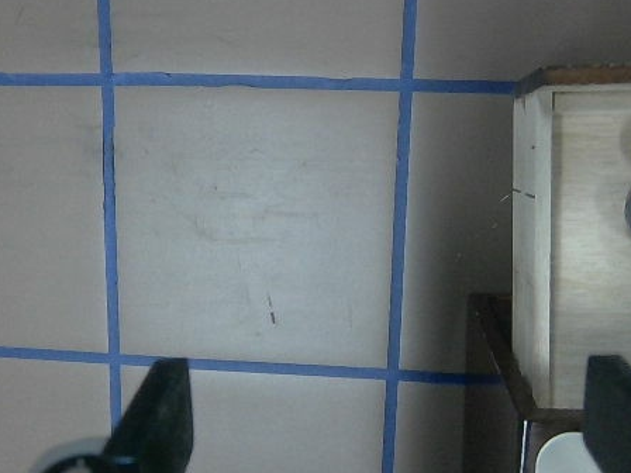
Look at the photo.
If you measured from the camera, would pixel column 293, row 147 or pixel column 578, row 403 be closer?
pixel column 578, row 403
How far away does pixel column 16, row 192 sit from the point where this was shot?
~21.9in
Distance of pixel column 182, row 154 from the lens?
~21.0in
